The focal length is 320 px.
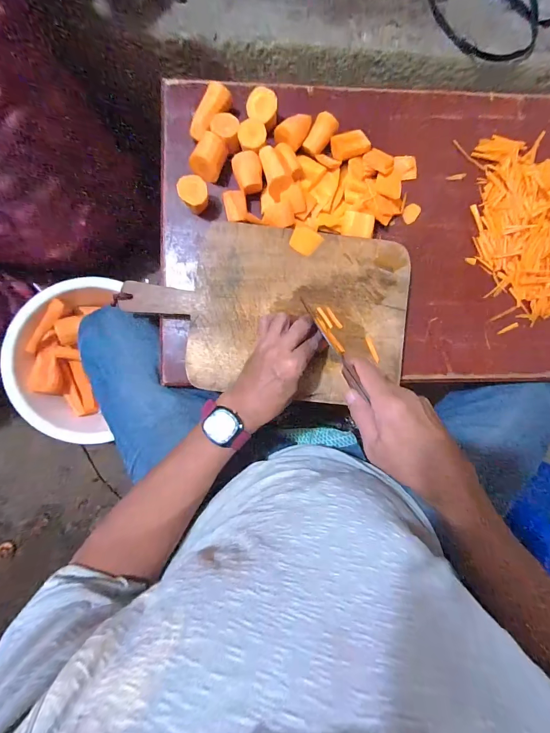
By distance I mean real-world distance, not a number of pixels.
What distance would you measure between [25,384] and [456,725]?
85.9cm

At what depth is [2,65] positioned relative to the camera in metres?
0.427

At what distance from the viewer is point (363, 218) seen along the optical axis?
420 mm

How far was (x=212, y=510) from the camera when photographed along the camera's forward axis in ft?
1.212

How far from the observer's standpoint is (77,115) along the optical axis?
1.737 feet

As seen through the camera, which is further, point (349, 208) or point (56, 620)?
point (349, 208)

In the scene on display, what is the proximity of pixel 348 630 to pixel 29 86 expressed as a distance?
0.749 meters

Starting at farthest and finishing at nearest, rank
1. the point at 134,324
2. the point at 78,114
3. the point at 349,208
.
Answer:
the point at 78,114 → the point at 134,324 → the point at 349,208

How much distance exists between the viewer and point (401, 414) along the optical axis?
11.80 inches

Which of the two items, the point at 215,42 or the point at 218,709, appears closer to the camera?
the point at 218,709

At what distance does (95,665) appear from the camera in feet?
0.679

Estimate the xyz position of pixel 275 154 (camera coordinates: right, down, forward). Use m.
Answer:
(0.003, -0.293, 0.406)

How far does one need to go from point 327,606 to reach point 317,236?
0.394m

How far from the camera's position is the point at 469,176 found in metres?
0.436

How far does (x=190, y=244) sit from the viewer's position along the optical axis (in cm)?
45.5

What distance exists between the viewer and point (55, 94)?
49.1cm

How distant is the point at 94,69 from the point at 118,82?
1.53 inches

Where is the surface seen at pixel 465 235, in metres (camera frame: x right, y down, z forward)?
(0.295, -0.205, 0.445)

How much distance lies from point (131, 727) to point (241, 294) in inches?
14.70

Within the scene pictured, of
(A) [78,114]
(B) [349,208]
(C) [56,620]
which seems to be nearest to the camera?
(C) [56,620]

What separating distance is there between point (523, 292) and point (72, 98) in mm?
785

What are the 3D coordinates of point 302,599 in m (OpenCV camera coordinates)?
(0.019, 0.144, 0.212)

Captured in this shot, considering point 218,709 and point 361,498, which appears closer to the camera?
point 218,709
